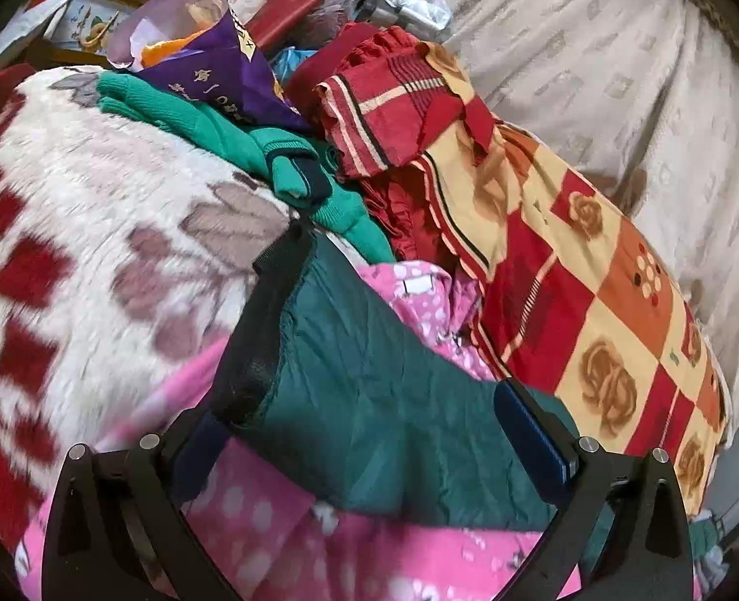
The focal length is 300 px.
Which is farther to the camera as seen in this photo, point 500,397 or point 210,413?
point 500,397

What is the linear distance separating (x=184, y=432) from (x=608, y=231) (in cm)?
73.1

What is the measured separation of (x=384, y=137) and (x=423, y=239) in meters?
0.11

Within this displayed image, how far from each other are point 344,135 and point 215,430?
0.26 m

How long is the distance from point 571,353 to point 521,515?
14.98 inches

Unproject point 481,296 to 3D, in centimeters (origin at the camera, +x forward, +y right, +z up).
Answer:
(34.2, 13.3, 0.5)

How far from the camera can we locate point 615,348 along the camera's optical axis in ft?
1.47

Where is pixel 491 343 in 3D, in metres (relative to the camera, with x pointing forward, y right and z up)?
(0.411, 0.178, -0.062)

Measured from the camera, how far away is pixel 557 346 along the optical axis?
0.44m

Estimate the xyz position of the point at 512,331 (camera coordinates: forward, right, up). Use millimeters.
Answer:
(415, 215, -47)

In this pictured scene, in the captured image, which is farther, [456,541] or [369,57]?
[369,57]

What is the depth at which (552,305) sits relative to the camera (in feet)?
1.52

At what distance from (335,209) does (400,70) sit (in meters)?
0.19

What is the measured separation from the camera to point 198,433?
7.0 centimetres

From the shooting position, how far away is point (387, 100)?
0.814ft

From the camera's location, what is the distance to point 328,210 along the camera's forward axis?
215mm

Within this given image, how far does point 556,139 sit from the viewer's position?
0.70 m

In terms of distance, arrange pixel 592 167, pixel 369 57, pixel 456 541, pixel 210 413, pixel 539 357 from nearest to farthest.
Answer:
pixel 210 413 → pixel 456 541 → pixel 369 57 → pixel 539 357 → pixel 592 167

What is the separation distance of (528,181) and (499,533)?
56.4 centimetres

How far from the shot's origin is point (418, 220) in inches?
11.58

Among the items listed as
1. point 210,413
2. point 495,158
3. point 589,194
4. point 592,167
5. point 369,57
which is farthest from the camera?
point 592,167

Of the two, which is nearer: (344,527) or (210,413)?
(210,413)

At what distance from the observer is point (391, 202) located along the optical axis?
279mm
